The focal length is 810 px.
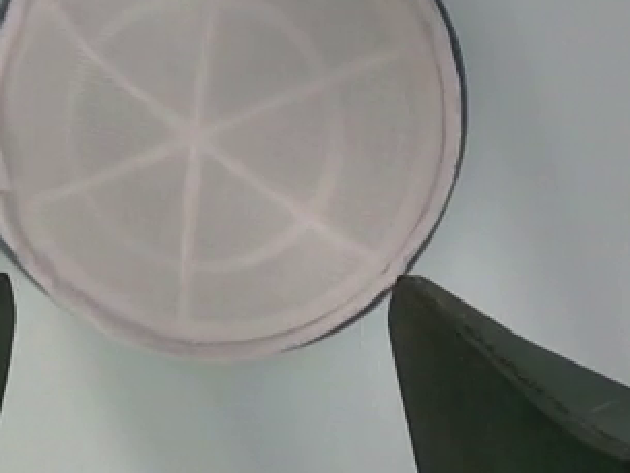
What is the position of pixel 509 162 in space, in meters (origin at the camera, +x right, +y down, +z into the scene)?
(0.063, -0.026, 0.278)

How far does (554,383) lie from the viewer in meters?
0.096

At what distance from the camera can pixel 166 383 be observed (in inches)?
12.57

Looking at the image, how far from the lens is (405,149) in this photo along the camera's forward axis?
0.278m

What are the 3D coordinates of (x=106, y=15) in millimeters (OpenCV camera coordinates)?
(-75, -80, 276)

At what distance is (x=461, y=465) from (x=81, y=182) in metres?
0.207

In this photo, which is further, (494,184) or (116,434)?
(116,434)

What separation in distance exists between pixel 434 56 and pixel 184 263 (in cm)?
11.7

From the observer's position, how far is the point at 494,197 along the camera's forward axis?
11.09 inches

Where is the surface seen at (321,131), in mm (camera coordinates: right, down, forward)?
(1, -37, 280)

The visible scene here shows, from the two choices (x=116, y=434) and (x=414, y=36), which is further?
(x=116, y=434)

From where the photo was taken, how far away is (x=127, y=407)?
1.067 ft

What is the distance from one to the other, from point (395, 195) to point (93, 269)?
11.3 centimetres

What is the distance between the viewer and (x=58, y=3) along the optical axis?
27.5 cm

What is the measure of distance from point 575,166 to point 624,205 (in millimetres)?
21

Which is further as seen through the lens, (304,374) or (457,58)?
(304,374)

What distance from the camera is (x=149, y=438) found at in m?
0.328

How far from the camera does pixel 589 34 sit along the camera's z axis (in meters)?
0.264

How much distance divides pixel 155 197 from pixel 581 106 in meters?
0.149

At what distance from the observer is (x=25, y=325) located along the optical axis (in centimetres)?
31.9

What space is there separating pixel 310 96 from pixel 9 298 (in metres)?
0.157
